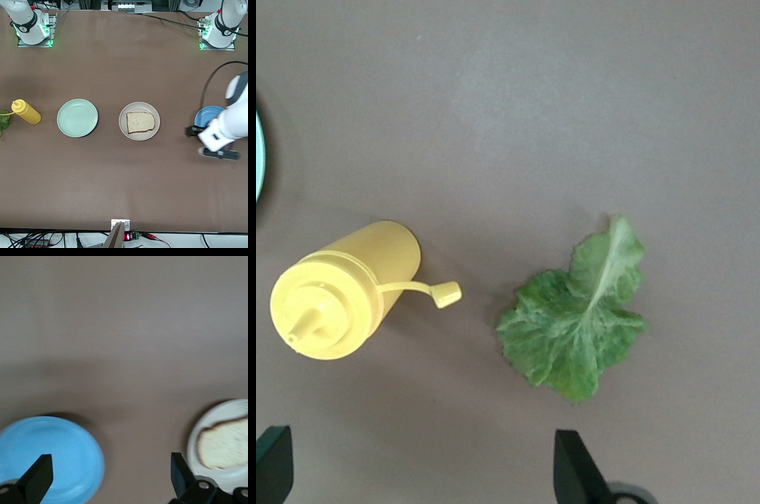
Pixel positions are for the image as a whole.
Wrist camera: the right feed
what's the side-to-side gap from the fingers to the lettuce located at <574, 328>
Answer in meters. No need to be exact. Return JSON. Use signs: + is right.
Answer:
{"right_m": 0.12}
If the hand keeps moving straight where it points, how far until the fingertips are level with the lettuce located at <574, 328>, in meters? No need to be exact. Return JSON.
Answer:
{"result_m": 0.23}
